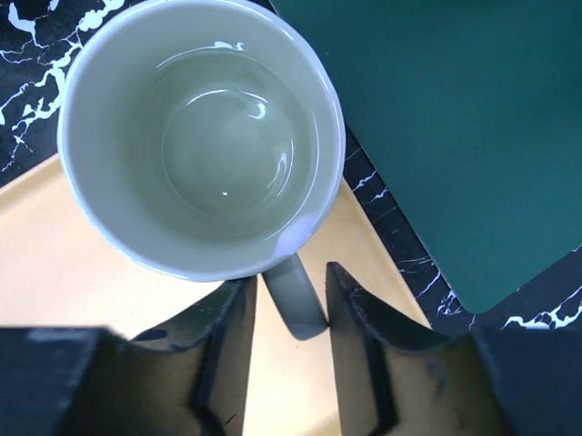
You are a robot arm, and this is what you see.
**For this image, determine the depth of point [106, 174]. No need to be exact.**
approximately 12 cm

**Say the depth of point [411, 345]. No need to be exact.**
approximately 6 cm

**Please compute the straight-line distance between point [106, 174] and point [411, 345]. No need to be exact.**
approximately 11 cm

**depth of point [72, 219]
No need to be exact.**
approximately 19 cm

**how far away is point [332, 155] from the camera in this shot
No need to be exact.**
approximately 11 cm

